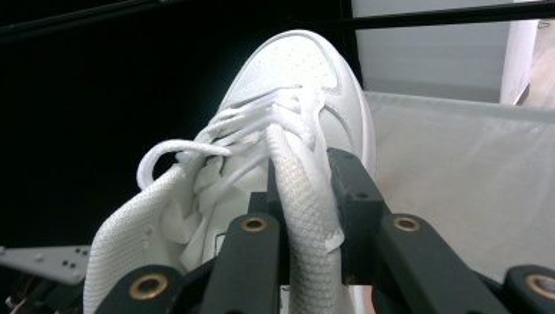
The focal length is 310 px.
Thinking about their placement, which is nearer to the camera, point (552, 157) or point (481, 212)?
point (481, 212)

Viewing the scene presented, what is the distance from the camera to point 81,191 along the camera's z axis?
1.053 m

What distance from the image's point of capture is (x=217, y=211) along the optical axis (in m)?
0.134

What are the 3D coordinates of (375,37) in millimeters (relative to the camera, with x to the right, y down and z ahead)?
(552, -673, 1741)

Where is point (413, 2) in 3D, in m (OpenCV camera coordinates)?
(0.656, -0.745, 1.472)

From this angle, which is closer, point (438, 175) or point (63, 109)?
point (438, 175)

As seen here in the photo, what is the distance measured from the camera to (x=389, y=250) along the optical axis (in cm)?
6.7

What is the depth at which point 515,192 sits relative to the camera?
0.807ft

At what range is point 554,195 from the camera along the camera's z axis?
0.767 ft

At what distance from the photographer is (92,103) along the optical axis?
1.023 m

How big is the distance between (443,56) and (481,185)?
154.5cm

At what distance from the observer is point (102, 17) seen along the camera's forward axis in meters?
0.959

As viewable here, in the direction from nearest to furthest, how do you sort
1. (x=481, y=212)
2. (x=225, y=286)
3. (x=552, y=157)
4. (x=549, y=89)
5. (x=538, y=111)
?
1. (x=225, y=286)
2. (x=481, y=212)
3. (x=552, y=157)
4. (x=538, y=111)
5. (x=549, y=89)

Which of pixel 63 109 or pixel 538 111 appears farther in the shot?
pixel 63 109

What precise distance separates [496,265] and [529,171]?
0.118 m

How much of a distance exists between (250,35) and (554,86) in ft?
6.705

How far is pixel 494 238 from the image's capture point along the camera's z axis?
0.701 ft

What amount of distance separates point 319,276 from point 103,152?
1.170m

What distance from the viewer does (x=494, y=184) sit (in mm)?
260

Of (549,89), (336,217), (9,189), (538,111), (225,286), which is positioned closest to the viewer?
(225,286)

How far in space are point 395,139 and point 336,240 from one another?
0.306 m

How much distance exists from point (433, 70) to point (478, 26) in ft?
0.921

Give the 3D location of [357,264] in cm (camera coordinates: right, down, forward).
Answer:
(2.1, 2.8, 7.9)
